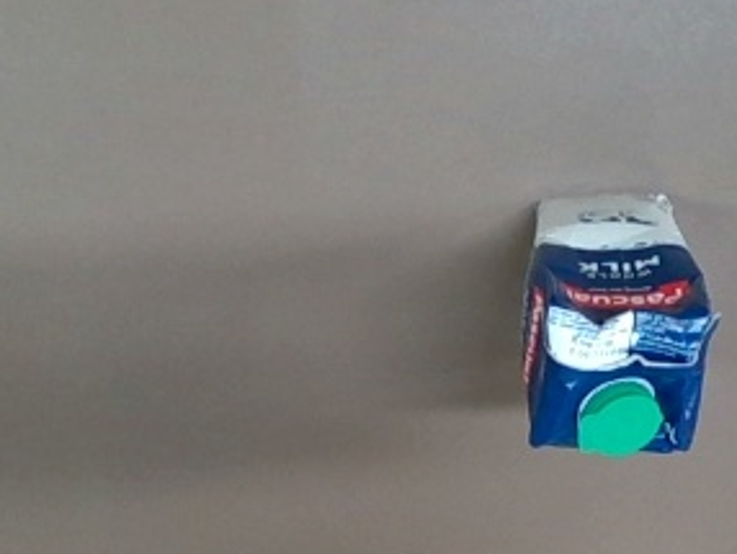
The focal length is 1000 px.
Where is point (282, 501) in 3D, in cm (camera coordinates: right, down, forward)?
(-5.3, 14.0, 62.2)

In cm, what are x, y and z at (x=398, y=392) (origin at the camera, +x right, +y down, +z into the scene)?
(1.9, 7.0, 60.0)

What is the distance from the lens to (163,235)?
23.62 inches

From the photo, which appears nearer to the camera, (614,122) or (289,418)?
(614,122)

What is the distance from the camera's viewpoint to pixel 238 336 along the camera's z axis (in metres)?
0.61

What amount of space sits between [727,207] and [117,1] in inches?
14.04

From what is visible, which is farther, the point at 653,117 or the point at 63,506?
the point at 63,506

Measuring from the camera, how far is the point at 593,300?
15.57 inches

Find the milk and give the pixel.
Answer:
(614,362)

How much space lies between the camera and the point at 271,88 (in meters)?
0.58

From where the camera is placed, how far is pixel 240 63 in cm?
57.6

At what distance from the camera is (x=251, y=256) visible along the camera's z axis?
59.6 cm

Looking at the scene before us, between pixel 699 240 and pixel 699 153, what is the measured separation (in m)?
0.05

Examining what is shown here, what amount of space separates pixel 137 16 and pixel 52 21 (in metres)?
0.05

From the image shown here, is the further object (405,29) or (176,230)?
(176,230)

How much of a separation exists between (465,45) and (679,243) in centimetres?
17.6

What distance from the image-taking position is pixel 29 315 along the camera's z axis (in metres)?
0.62

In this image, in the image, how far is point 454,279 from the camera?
1.914ft
